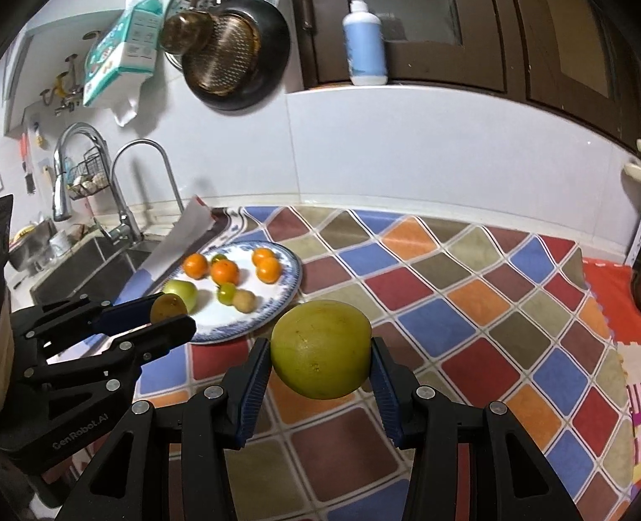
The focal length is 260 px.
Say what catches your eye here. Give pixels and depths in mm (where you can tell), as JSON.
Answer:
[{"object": "large yellow-green fruit", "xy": [322, 349], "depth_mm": 98}, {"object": "sink", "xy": [86, 266]}, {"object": "checked cloth", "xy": [462, 304], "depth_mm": 277}, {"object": "plate", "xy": [288, 287], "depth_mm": 319}]

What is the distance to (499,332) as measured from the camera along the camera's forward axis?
23.2cm

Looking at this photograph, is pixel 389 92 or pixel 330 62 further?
pixel 330 62

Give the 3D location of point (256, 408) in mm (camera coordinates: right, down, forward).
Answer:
(-24, 55, 83)

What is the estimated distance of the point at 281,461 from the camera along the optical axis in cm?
15.7

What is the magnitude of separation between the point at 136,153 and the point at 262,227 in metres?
0.47

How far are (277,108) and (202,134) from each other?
18.7 cm

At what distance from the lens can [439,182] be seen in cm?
36.7

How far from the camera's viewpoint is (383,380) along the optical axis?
0.282 feet

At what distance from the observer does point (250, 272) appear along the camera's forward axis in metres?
0.37

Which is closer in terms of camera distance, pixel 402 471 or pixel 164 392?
pixel 402 471

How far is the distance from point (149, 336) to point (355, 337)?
108 mm

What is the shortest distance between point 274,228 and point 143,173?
18.21 inches

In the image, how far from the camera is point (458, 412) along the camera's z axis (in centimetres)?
6.5

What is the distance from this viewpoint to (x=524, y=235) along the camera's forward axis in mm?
320

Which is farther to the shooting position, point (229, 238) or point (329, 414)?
point (229, 238)

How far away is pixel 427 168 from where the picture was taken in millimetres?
362

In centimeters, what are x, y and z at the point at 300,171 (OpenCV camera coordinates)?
(-3.5, -15.9, 44.0)
